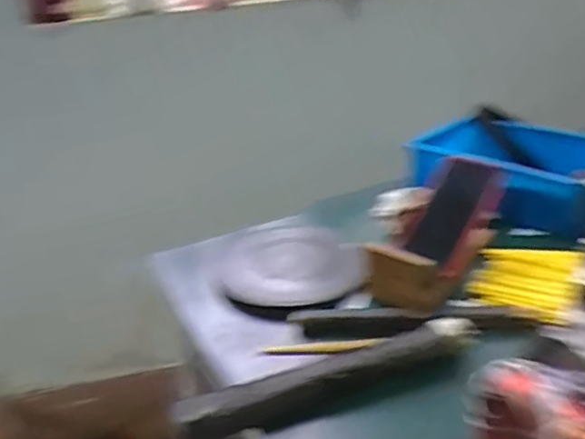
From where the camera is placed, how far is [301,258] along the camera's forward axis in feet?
2.44

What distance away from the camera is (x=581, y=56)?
5.898ft

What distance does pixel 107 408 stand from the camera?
1.04 meters

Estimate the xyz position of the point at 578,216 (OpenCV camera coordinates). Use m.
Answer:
(0.396, -0.004, 0.780)

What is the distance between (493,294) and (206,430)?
0.35 m

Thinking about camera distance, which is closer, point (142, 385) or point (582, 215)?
point (582, 215)

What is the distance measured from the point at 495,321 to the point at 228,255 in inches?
13.75

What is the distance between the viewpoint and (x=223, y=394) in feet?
1.66

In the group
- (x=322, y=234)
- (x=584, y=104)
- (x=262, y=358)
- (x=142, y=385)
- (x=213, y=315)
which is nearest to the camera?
(x=262, y=358)

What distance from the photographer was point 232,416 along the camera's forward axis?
19.22 inches

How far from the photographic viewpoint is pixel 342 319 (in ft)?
2.00

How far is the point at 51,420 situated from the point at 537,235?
0.88 metres

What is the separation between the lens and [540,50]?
5.757ft

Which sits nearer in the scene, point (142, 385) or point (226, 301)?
point (226, 301)

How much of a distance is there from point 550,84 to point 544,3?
0.928 feet

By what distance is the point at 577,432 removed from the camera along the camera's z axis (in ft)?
1.02

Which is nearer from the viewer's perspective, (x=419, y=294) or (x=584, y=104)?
(x=419, y=294)

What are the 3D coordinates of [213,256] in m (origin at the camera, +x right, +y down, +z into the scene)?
(-0.106, 0.050, 0.760)

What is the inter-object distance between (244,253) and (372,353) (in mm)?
266

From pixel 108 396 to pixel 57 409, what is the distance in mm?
89

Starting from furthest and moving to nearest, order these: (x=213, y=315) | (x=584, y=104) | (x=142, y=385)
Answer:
(x=584, y=104)
(x=142, y=385)
(x=213, y=315)

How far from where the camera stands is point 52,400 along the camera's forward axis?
1002mm

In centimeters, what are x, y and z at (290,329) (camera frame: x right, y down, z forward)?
(-0.2, 11.9, 61.2)
